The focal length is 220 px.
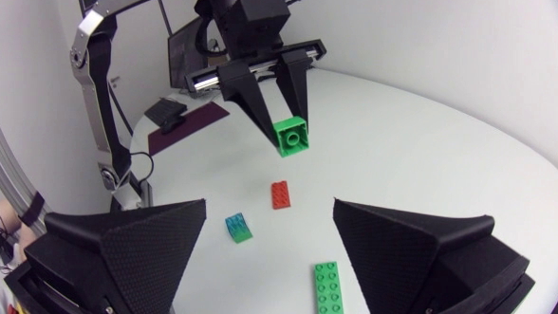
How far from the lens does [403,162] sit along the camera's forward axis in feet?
1.33

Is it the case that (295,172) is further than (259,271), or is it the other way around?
(295,172)

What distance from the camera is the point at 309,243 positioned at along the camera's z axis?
1.059 ft

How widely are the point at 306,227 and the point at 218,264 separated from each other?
0.531 ft

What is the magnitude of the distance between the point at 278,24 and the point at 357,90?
25.38 inches

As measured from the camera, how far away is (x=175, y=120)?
85.2 cm

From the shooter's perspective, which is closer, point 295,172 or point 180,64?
point 295,172

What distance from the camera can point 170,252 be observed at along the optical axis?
0.236 feet

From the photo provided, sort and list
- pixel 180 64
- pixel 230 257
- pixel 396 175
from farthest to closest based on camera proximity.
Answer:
pixel 180 64
pixel 396 175
pixel 230 257

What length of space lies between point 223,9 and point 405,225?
0.25 metres

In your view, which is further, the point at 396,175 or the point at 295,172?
the point at 295,172

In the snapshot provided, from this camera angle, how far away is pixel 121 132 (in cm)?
228.4

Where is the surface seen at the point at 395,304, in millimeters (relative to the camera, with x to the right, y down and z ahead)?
(41, 52, 54)

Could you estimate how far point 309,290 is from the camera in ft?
0.85

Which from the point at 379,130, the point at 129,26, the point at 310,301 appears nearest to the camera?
the point at 310,301

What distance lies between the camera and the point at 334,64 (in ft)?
3.07

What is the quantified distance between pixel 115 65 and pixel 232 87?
9.414 ft

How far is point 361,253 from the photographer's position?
8.4 cm

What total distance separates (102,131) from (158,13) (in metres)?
2.62

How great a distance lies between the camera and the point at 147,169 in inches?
24.51

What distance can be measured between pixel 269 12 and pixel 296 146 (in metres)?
0.13

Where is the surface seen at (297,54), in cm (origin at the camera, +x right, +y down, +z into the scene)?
(2.0, -10.8, 21.0)

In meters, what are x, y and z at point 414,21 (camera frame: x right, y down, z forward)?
(0.438, -0.427, 0.488)
